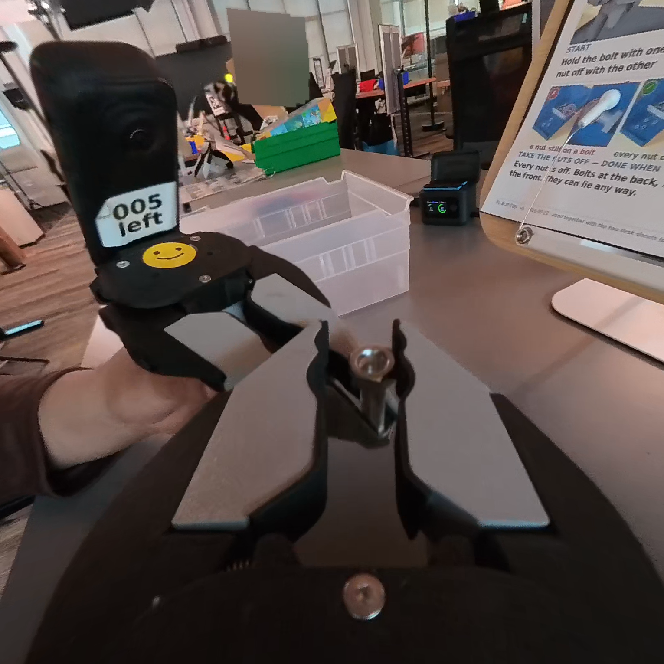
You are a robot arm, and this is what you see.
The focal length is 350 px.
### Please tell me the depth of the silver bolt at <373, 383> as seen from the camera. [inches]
4.8 in

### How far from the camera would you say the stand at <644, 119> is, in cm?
19.9 cm

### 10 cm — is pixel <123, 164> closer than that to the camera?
No

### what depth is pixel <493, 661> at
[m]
0.039 m

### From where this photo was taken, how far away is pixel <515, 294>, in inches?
13.6 in

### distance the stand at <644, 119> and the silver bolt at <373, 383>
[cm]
23.4 cm

